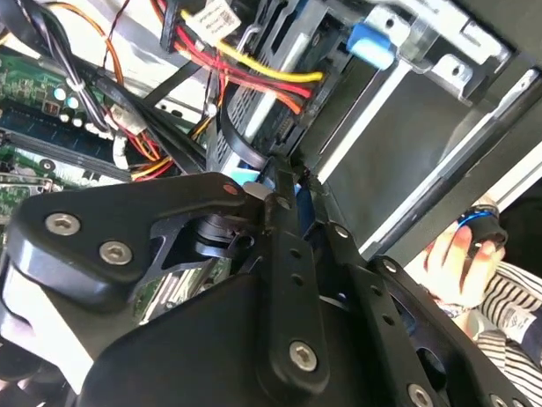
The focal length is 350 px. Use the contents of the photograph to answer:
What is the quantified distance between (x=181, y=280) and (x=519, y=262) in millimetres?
640

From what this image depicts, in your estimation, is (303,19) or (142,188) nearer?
(142,188)

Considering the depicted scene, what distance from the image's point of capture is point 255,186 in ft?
0.41

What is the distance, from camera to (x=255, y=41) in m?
0.19

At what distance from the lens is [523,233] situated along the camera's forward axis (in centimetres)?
66.1

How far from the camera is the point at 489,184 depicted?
0.15 meters

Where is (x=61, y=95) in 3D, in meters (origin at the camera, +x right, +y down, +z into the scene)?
(-0.151, -0.077, 0.246)

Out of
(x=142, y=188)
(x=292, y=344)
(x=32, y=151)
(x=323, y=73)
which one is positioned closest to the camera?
(x=292, y=344)

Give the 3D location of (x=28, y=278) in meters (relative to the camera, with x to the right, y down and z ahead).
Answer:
(-0.046, 0.014, 0.065)

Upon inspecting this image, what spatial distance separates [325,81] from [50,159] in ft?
0.84

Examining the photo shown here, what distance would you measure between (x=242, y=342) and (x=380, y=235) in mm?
125

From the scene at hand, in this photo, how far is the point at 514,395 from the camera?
3.21 inches

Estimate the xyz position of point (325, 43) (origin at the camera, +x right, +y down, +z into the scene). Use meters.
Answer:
(0.020, -0.060, 0.132)

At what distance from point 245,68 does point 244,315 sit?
105 millimetres

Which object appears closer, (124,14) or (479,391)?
(479,391)

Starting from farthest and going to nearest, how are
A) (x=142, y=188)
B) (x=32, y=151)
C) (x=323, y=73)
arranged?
(x=32, y=151) → (x=323, y=73) → (x=142, y=188)

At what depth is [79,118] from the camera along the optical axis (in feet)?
0.84

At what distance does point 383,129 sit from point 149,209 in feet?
0.60

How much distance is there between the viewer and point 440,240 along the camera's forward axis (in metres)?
0.40

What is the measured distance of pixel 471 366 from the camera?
8.4cm

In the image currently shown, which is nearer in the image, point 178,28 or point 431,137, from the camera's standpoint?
point 178,28

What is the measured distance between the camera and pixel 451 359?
0.09 meters
